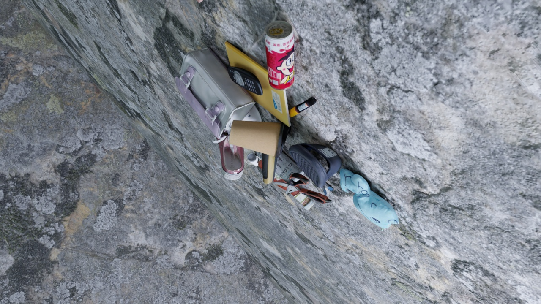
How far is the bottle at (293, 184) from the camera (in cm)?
116.3
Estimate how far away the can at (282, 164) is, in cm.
109.9
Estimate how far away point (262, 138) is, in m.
0.90
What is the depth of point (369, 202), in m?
0.85
